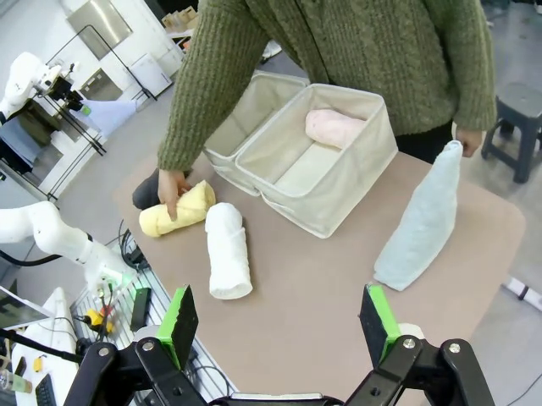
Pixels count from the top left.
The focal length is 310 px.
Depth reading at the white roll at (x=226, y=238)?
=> 24.7 in
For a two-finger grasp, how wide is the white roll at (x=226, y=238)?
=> 3.0 in
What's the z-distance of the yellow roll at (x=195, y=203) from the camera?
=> 29.2 in
